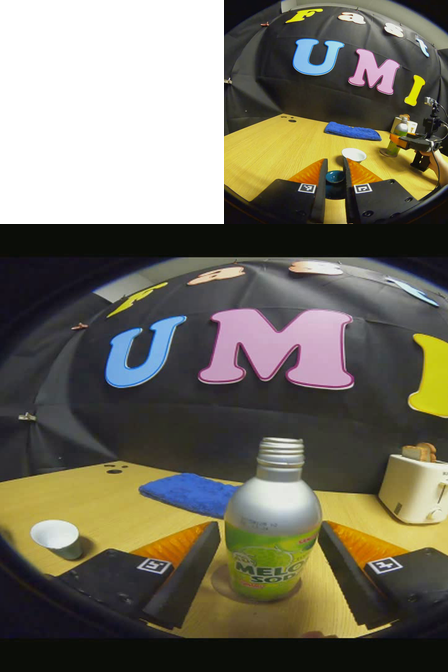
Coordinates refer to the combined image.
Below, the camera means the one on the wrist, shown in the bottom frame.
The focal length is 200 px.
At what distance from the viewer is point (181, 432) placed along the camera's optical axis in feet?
2.024

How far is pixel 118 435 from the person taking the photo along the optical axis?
711 millimetres

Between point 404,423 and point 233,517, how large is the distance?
53.1 cm

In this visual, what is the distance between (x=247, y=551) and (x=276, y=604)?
0.287 ft

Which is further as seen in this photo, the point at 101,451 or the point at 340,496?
the point at 101,451

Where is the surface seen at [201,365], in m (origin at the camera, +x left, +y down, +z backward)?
(0.073, -0.273, -0.550)

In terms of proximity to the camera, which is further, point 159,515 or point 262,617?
point 159,515

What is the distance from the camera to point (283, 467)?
0.121 metres

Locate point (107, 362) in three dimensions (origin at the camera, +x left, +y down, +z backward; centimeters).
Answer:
(46.8, -37.8, -62.8)

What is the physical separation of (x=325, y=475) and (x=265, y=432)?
0.207 m

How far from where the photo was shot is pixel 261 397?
20.06 inches

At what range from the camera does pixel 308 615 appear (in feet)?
0.350

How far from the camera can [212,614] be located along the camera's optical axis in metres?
0.118

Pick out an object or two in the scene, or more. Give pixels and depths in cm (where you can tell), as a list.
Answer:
- blue towel [187, 494]: 38.2 cm
- toaster [420, 489]: 23.2 cm
- wooden table [119, 510]
- water bottle [272, 532]
- round coaster [226, 590]: 14.8 cm

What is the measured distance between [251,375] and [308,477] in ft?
1.128

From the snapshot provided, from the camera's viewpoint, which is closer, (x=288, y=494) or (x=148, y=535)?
(x=288, y=494)

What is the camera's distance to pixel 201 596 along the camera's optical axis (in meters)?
0.142

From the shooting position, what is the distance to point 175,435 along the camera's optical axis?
2.054 feet
